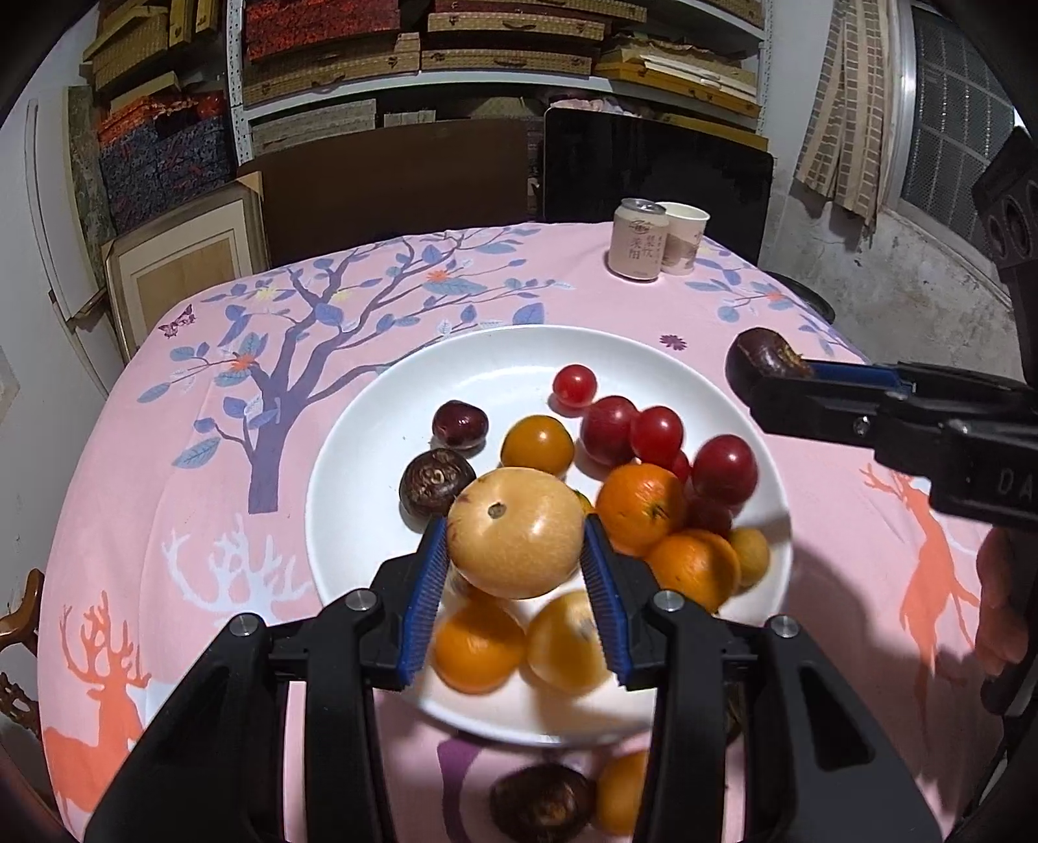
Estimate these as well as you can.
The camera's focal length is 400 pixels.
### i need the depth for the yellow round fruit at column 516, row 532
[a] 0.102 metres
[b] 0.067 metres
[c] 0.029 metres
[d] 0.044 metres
a

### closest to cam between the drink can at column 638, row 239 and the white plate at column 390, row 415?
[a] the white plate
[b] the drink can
a

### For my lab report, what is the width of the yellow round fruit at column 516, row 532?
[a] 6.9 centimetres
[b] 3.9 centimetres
b

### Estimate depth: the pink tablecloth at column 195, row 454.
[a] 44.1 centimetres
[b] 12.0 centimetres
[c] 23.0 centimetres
c

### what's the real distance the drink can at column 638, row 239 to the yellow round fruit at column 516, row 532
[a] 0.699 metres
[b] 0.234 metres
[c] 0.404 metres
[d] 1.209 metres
c

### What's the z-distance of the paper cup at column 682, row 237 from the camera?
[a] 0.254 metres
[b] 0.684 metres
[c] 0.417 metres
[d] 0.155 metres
c

